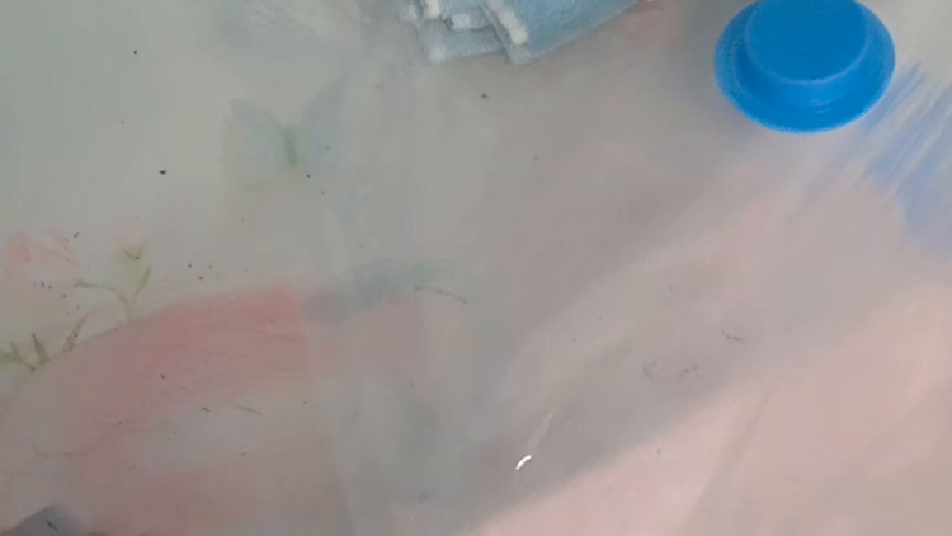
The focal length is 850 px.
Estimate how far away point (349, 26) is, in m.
0.30
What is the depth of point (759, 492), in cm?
25.7
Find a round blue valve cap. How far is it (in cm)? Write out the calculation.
Position in the image: (804, 55)
Edge pixels: (716, 59), (894, 59)
Apparent span = 894 − 716 = 178 px
Real span ≈ 5.8 cm
Depth = focal length × real span / apparent span = 850 × 5.8 / 178 = 27.7 cm
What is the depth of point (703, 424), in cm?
26.2
